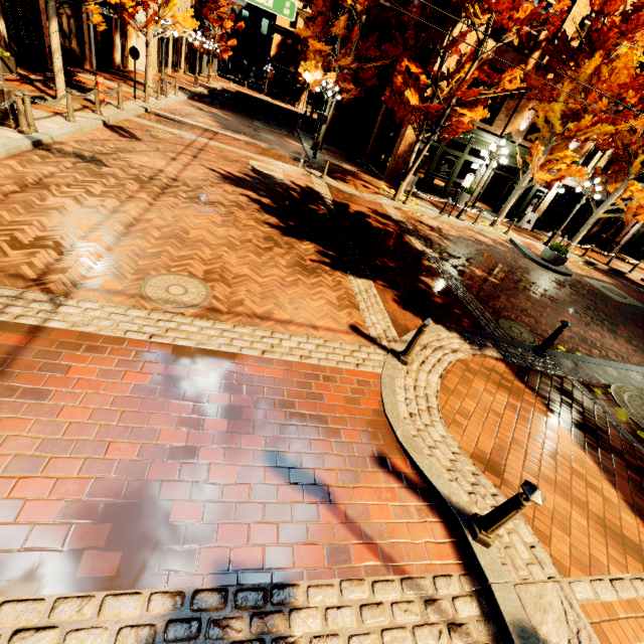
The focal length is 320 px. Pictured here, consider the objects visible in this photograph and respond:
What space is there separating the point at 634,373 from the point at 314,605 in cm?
903

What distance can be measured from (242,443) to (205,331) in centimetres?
179

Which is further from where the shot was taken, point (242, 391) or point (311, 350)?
point (311, 350)

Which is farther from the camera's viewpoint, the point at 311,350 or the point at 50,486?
the point at 311,350

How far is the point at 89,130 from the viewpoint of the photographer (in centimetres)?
997

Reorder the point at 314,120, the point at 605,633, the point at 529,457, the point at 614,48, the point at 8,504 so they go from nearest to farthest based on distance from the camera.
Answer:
the point at 8,504 < the point at 605,633 < the point at 529,457 < the point at 614,48 < the point at 314,120

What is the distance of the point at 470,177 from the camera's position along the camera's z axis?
14523 millimetres

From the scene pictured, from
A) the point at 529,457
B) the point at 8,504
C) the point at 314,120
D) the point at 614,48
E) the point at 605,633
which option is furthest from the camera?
the point at 314,120

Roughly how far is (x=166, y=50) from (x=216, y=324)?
35.0 m

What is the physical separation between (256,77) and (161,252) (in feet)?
213

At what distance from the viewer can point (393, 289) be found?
7.53 metres

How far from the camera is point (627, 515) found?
403 centimetres

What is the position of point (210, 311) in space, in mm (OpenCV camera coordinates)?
(-1690, -161, 4895)

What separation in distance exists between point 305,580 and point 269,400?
179 centimetres

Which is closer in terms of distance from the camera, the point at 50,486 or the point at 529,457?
the point at 50,486

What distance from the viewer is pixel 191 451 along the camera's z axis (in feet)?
10.3

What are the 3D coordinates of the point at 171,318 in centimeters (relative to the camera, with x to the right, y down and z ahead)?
(-210, -5, 450)

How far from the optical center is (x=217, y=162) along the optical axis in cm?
1153

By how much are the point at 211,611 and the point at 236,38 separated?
69.4 metres

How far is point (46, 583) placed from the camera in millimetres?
2148

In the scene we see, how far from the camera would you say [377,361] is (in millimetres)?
5152

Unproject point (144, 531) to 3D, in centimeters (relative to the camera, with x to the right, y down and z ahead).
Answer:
(-139, 164, 252)

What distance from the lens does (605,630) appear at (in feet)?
9.47
